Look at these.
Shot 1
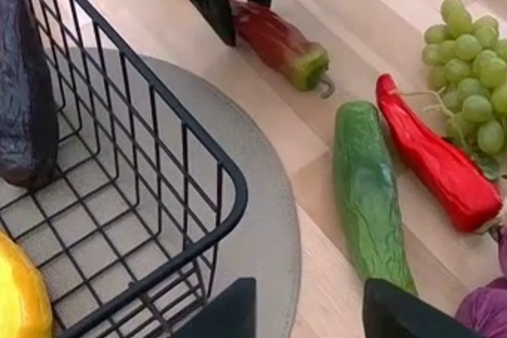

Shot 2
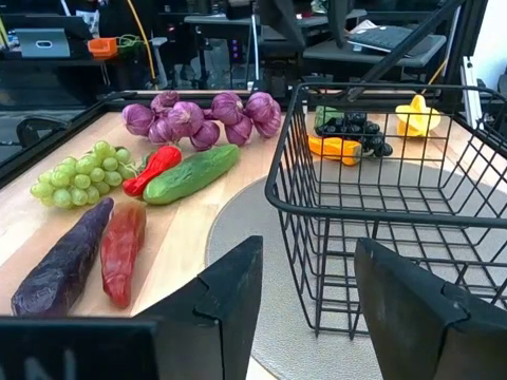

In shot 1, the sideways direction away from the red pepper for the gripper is left.
